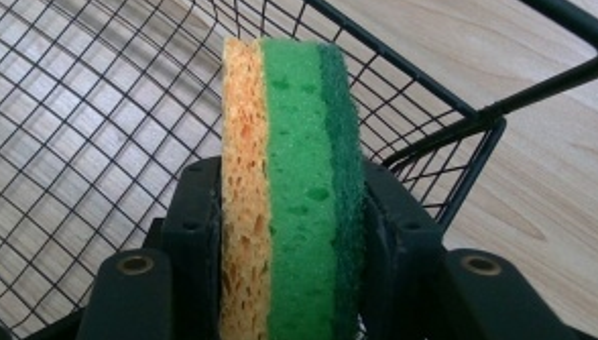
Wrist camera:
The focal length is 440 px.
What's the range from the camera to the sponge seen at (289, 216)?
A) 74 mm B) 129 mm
A
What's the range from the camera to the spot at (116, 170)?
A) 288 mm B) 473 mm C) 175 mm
C
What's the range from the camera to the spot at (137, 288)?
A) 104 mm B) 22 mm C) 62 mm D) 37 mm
C
